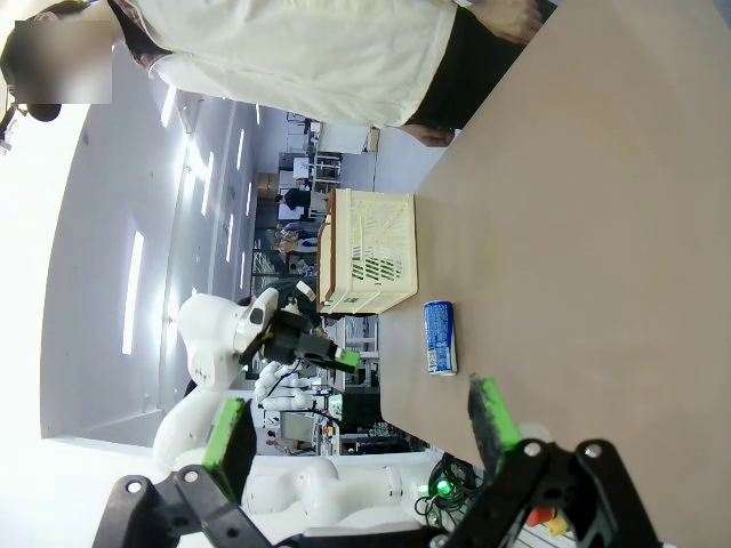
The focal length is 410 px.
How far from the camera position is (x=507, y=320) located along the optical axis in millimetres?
570

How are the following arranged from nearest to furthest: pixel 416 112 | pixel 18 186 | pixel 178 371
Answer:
pixel 416 112
pixel 18 186
pixel 178 371

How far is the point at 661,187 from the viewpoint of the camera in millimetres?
295

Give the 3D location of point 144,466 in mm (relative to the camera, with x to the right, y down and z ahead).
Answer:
(-1005, 842, 1536)

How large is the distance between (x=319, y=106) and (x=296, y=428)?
118.01 inches

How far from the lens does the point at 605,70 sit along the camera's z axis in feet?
1.145

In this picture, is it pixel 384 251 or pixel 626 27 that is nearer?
pixel 626 27

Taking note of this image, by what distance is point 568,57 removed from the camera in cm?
40.9

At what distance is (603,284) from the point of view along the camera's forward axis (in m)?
0.376

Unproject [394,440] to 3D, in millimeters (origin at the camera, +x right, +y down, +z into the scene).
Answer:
(224, 1247, 3041)

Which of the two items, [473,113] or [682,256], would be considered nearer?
[682,256]

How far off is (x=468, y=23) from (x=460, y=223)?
14.56 inches

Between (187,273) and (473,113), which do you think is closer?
(473,113)

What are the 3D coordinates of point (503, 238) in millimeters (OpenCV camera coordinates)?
(206, -65, 591)

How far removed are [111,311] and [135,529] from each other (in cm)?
304.2

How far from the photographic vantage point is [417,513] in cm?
93.5

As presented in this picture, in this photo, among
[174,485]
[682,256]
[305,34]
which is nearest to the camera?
[174,485]

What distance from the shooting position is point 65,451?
146.9 centimetres

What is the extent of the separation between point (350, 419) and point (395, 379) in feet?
5.402

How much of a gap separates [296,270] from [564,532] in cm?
464.7

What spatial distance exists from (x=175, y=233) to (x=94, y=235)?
1.467 m

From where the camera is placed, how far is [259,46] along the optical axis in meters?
0.580

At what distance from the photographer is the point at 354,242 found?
0.943 m
